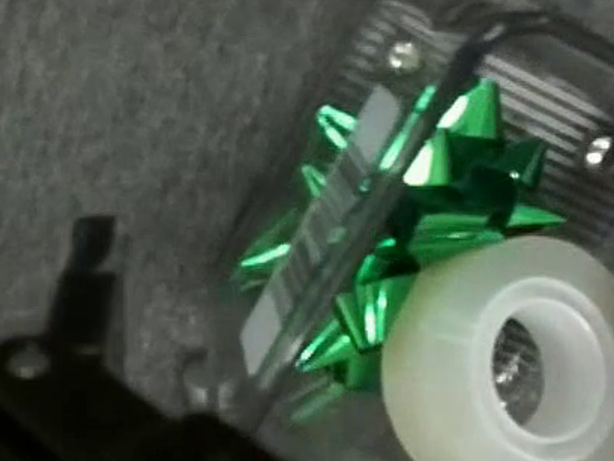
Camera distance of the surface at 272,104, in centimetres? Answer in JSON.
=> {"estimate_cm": 23.6}
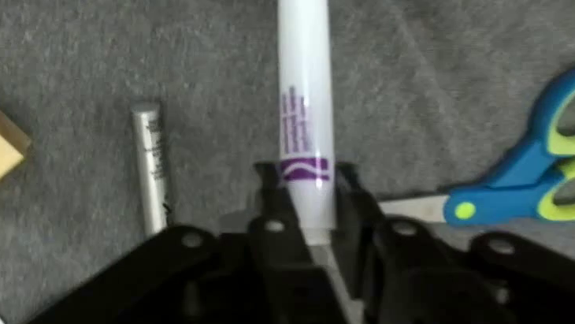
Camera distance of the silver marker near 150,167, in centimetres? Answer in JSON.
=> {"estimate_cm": 26.8}
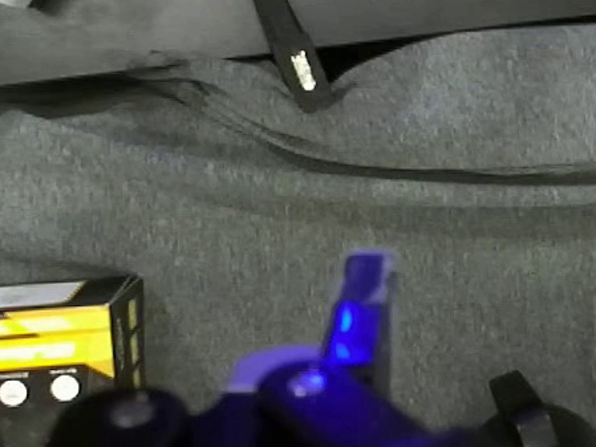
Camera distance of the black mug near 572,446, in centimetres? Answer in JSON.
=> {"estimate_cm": 42.4}
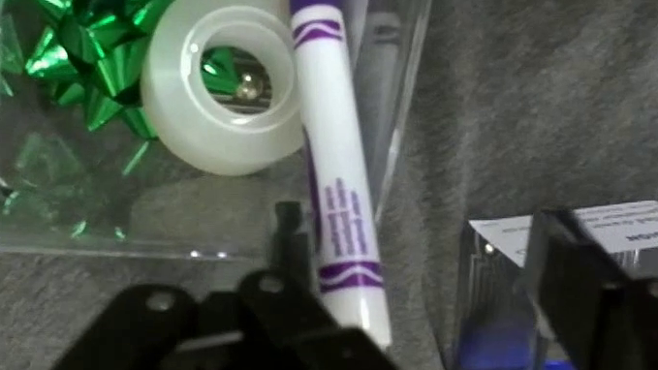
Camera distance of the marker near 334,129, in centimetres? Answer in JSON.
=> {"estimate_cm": 17.4}
